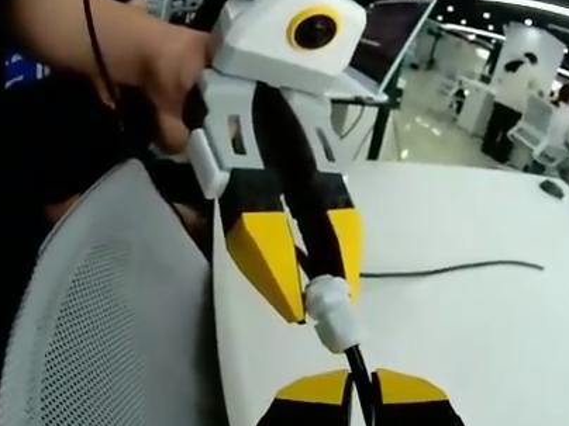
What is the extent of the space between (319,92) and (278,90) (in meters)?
0.029

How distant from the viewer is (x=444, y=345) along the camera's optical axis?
0.277 m

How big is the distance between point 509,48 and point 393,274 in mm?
5860

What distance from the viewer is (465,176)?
64.8 cm

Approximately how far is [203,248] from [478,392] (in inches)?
15.62

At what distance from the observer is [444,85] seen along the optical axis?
4045 millimetres

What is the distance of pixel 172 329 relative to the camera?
261mm

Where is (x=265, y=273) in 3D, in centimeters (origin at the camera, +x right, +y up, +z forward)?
(-0.8, -2.4, 12.0)

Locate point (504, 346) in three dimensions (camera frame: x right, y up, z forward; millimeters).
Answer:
(263, -168, 265)

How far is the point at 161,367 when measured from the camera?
0.224 meters

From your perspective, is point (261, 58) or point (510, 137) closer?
point (261, 58)

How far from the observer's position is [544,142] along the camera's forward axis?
1.905 metres

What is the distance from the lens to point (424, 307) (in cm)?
32.3

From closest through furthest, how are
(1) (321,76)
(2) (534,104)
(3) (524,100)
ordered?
(1) (321,76) → (2) (534,104) → (3) (524,100)

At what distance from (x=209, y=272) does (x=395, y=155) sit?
2.521 metres

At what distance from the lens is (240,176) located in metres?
0.125

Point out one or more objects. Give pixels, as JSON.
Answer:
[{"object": "black cable", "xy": [364, 392]}]

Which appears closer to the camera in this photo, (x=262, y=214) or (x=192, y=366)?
(x=262, y=214)
